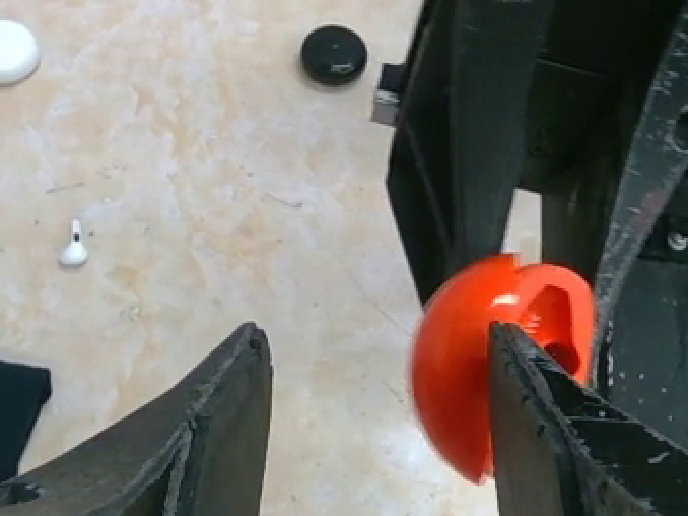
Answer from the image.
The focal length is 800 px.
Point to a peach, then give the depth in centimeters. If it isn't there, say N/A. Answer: N/A
Judging by depth only, is the black disc nearer to the viewer than the point at [301, 389]? If it isn't there, say N/A. Answer: no
Point to the white earbud, then give the depth in centimeters. If it isn't there, say N/A. Answer: [76, 248], 49.5 cm
The point at [561, 494] to the white disc at [3, 51], how far (centimeters)? If it isn't there, say N/A. Answer: 55.5 cm
